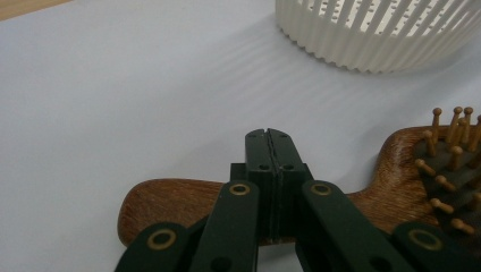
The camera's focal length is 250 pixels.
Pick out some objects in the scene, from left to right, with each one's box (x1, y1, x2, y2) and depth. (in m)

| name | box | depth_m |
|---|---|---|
| brown wooden hairbrush | [118, 110, 481, 256] | 0.101 |
| white plastic basket | [276, 0, 481, 73] | 0.134 |

